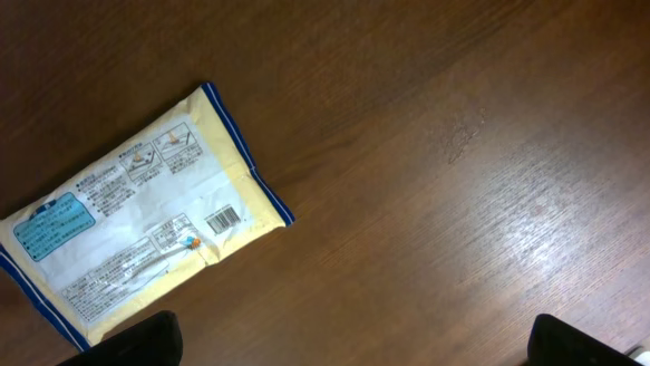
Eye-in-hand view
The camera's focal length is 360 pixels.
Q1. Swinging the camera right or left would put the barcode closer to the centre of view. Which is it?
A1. left

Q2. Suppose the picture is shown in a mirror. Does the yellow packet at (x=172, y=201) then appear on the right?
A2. yes

